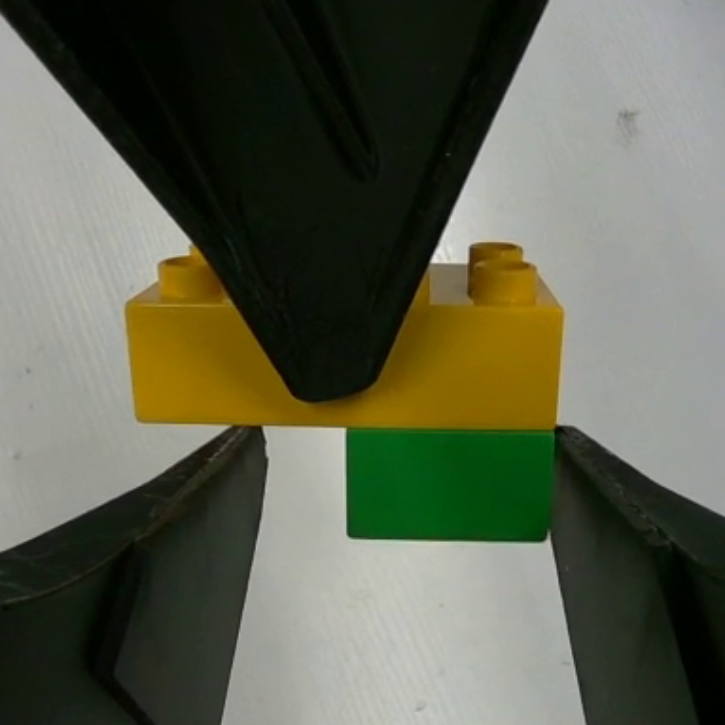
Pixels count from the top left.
What's the depth of the green brick seen at (421, 485) in this frame?
1. 20 cm
2. 11 cm
=> 2
What would a ruler say the green brick seen at (421, 485) is, lengthwise?
1. 9 cm
2. 5 cm
3. 3 cm
4. 16 cm
=> 3
